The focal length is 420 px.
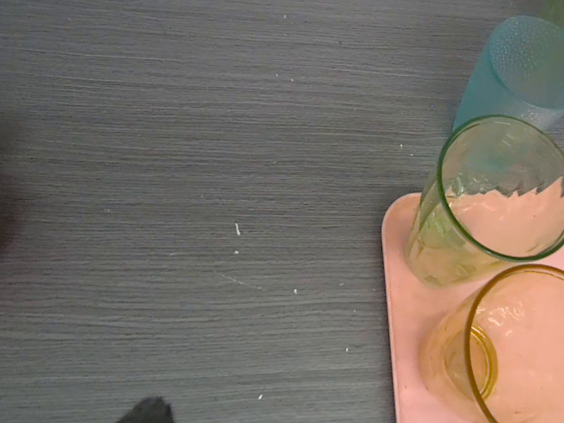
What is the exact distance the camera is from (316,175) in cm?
37.7

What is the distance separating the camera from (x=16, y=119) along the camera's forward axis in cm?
40.6

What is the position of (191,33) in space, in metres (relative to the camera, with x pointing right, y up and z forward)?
(-0.085, 0.164, 0.433)

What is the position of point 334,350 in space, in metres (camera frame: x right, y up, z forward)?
(0.043, -0.099, 0.329)

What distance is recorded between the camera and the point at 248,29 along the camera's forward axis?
0.43 m

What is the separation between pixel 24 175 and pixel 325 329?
10.50 inches

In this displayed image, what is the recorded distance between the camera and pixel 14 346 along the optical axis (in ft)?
1.13

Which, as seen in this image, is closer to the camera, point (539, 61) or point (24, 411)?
point (539, 61)

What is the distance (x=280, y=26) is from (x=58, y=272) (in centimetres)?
28.2

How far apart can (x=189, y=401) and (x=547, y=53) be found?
0.35 m

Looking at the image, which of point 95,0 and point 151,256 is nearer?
point 151,256

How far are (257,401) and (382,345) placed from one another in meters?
0.10

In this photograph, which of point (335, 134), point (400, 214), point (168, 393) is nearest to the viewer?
point (168, 393)

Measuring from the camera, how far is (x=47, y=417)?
0.33 metres

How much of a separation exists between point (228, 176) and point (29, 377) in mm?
187

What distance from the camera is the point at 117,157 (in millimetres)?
390

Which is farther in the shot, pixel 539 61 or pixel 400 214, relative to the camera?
pixel 400 214

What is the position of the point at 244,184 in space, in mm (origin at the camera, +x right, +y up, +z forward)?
(-28, 23, 377)

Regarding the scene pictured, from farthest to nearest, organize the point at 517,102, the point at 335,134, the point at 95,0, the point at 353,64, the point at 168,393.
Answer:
the point at 95,0 → the point at 353,64 → the point at 335,134 → the point at 168,393 → the point at 517,102

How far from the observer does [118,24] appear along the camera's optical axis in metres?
0.44

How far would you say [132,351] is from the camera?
33.9cm

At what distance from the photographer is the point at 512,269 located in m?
0.20
